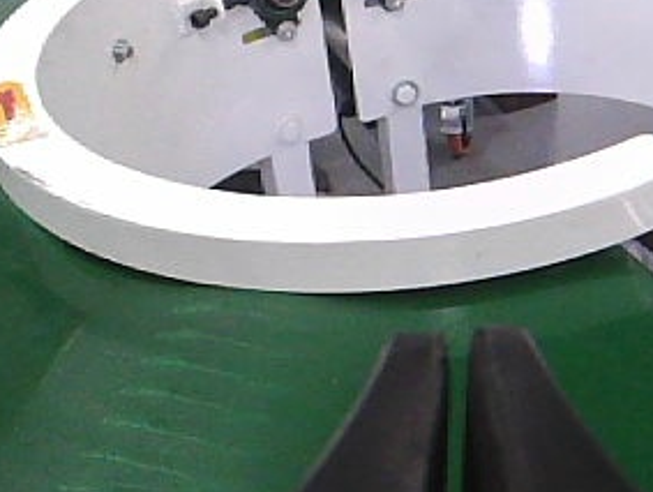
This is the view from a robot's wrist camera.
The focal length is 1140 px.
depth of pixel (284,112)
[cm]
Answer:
roughly 107.7 centimeters
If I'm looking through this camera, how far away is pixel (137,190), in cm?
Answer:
roughly 62.5 centimeters
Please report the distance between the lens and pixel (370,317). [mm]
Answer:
roughly 567 millimeters
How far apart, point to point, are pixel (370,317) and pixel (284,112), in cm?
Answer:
roughly 53.9 centimeters
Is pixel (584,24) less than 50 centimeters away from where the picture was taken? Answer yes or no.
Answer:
no
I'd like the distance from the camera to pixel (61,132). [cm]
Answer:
roughly 68.8 centimeters
